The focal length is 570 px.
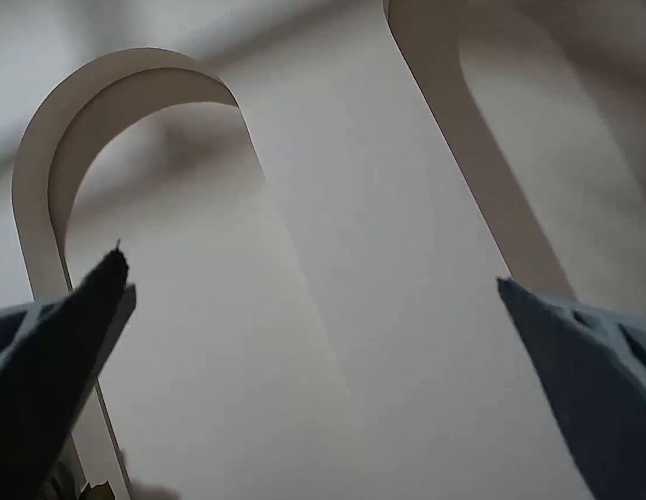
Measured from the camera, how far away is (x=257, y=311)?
1743 millimetres

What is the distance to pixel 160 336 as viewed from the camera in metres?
1.80

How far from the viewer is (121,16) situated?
1700mm

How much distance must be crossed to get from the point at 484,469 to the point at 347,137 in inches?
35.56

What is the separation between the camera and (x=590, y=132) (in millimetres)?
1599

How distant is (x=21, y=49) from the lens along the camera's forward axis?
175.9 cm

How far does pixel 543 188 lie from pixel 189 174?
1.09 m

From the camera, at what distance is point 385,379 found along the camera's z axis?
4.883 ft

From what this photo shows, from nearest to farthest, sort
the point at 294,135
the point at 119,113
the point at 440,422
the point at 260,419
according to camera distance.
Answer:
the point at 440,422 < the point at 294,135 < the point at 260,419 < the point at 119,113

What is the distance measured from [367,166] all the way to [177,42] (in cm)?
71.4

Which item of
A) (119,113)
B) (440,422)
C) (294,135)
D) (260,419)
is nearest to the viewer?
(440,422)

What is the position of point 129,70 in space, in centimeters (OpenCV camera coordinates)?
(-65.0, -57.9, 180.4)

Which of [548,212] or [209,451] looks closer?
[548,212]

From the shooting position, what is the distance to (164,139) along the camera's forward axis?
1837 mm

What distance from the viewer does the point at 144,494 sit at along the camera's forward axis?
179.0 centimetres

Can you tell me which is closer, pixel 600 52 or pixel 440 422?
pixel 440 422

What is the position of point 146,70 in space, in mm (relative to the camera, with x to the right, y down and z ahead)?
(-609, -596, 1865)

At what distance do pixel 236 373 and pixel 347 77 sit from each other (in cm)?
93.0

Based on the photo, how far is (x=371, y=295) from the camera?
1507 millimetres

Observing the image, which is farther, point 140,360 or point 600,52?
point 140,360

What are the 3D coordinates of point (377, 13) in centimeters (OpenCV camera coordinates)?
(16.0, -66.5, 154.5)

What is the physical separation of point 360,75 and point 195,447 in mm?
1199

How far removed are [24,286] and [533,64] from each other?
1.68 meters
